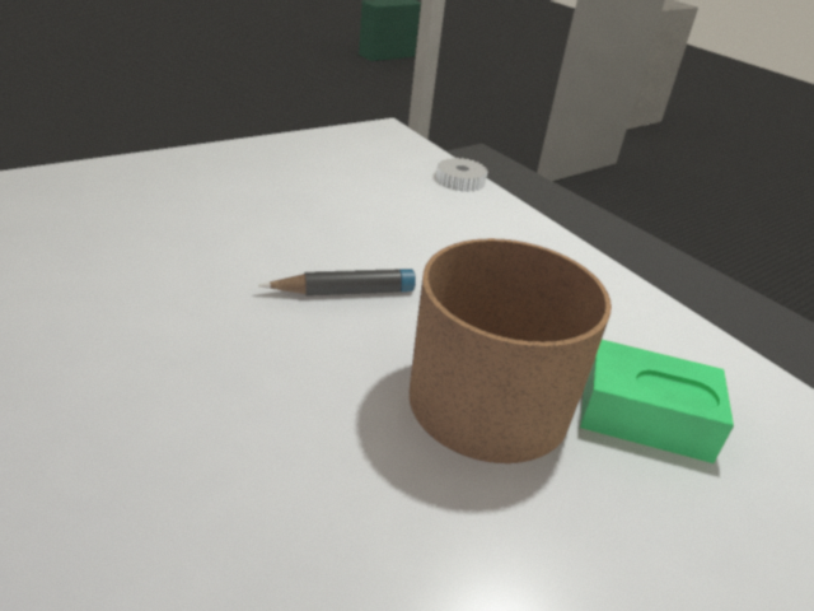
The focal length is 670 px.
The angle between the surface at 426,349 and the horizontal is 89 deg.
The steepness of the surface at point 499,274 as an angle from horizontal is 89 deg.
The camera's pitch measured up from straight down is 55 deg.
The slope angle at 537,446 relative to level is 89 deg.
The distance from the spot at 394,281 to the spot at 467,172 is 198 millimetres.
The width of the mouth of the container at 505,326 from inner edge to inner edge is 90 millimetres.
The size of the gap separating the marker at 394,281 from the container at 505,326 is 61 millimetres.
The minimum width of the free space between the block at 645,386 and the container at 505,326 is 5 millimetres.
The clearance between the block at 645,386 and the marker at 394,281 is 126 millimetres.
